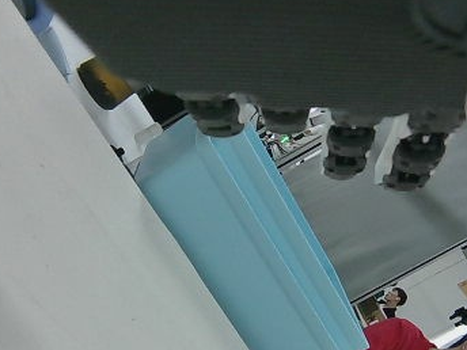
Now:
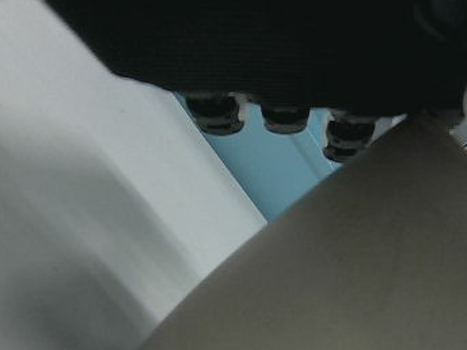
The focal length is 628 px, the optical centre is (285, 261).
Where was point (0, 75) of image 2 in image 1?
out of view
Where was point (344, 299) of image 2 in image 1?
out of view
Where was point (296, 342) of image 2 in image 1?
out of view
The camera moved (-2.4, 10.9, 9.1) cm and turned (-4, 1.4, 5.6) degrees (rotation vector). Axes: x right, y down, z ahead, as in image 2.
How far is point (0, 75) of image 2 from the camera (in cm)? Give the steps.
Match in image 1: out of view, so can't triangulate
Depth ≈ 22.9 cm
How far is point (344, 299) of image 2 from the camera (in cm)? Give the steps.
Match in image 1: out of view, so can't triangulate
Depth ≈ 12.0 cm
